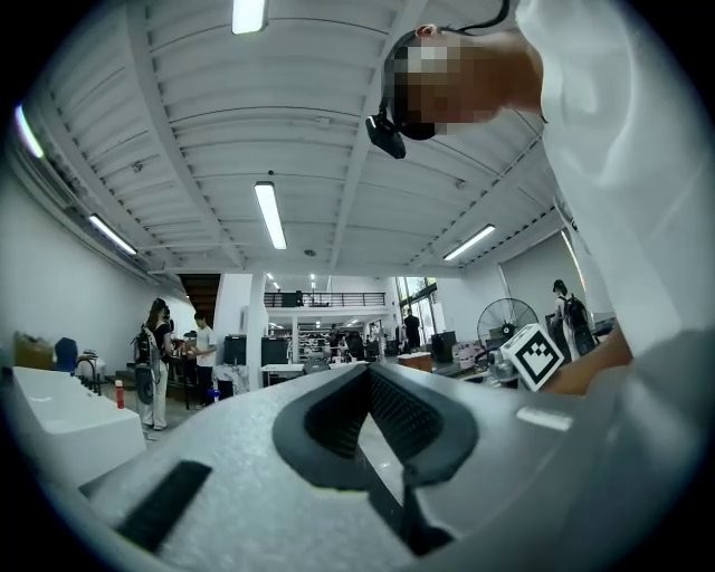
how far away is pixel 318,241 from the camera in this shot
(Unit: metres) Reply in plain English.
Measured from the camera, pixel 318,241 is 2.928 metres away.
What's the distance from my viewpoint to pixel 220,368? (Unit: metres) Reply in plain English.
Along the camera's viewing axis, pixel 220,368 is 2.022 metres out.
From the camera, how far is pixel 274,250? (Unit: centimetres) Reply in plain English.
The camera sees pixel 274,250 at a depth of 304.5 centimetres.
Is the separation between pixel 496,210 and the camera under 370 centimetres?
Yep
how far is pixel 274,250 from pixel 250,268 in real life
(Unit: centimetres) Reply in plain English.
Going straight from pixel 250,268 to pixel 274,250 covers 68.0 centimetres.
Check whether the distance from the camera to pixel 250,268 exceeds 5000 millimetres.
Nope
